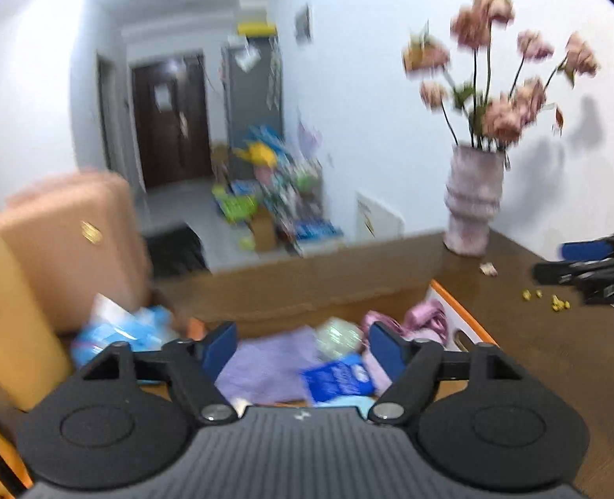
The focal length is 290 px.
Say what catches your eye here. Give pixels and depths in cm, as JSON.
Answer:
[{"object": "purple towel", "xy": [266, 365], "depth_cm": 31.4}, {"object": "brown table", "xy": [541, 365], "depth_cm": 30.2}, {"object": "cardboard box", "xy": [468, 326], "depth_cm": 32.0}, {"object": "blue packet", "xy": [339, 379], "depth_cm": 29.6}]

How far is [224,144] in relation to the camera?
4.027m

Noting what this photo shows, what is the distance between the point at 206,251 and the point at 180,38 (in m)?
3.532

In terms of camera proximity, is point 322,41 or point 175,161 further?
point 175,161

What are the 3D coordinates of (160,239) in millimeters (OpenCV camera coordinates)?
(-562, -39, 1029)

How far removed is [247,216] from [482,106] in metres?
2.388

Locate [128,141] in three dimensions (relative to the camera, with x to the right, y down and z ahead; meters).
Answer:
(-2.592, -1.592, 3.502)

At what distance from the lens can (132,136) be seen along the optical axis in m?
3.669

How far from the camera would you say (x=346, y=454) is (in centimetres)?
4.4

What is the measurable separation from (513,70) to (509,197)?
14.05 inches

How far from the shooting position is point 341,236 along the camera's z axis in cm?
180.5

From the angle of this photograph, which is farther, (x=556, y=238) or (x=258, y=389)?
(x=556, y=238)

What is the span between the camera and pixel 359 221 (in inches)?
62.86

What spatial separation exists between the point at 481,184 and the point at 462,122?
0.388 metres

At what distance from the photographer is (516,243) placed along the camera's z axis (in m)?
0.649

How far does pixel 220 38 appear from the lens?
3.496m

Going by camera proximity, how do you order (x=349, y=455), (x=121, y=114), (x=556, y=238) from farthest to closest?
(x=121, y=114)
(x=556, y=238)
(x=349, y=455)

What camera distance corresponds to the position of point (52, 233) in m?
0.305
